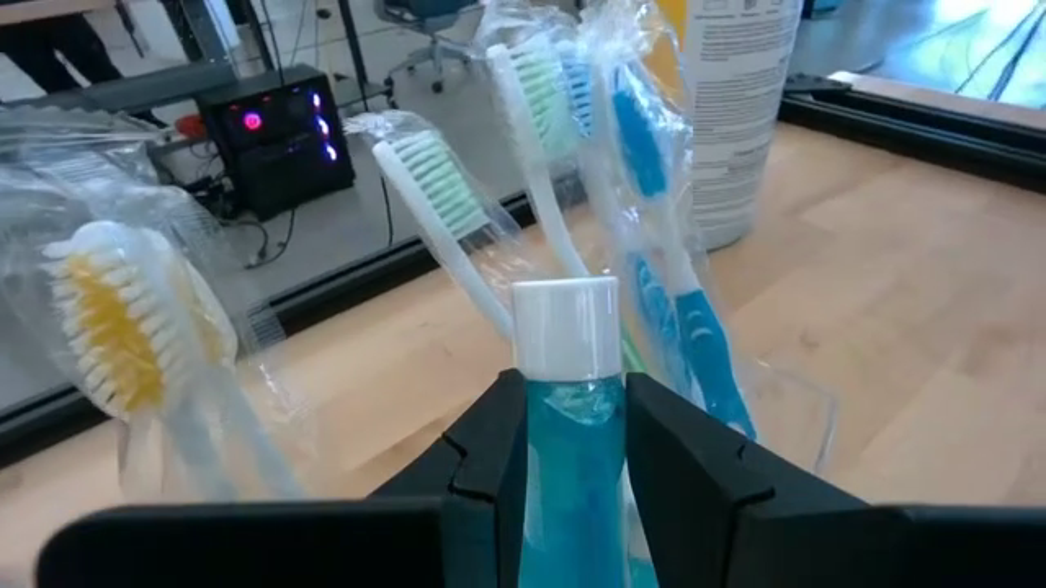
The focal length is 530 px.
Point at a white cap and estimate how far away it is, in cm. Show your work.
Location: (567, 332)
Endpoints: (513, 332), (618, 327)
Size in the image = sqrt((618 - 513)^2 + (332 - 327)^2) = 105 px
Physical size: about 2.0 cm
Distance = focal length * physical size / size in the image = 530 * 2.0 / 105 = 10.1 cm
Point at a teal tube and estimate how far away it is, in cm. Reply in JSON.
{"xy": [574, 441], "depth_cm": 9.9}
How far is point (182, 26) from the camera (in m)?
2.08
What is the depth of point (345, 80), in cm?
295.5
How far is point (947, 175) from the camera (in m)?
0.41
